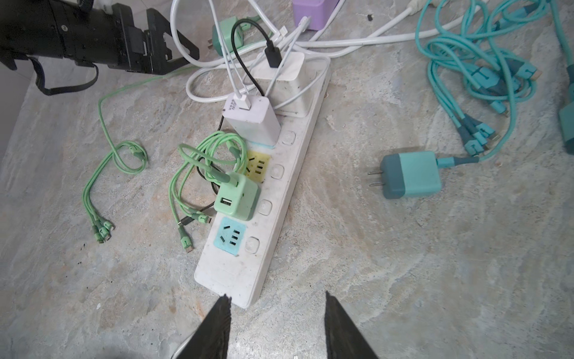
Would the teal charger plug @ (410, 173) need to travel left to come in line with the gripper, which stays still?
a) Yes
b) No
a) Yes
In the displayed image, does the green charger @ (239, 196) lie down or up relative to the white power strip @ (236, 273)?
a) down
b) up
b) up
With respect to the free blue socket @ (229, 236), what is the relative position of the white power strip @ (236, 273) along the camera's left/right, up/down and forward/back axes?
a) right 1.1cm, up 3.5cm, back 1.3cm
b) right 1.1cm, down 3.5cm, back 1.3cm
b) right 1.1cm, down 3.5cm, back 1.3cm
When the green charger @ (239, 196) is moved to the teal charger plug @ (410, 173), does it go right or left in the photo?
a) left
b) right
b) right
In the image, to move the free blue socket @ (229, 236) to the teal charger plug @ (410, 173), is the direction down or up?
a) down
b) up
b) up
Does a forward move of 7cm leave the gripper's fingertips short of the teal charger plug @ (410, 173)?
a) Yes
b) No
a) Yes
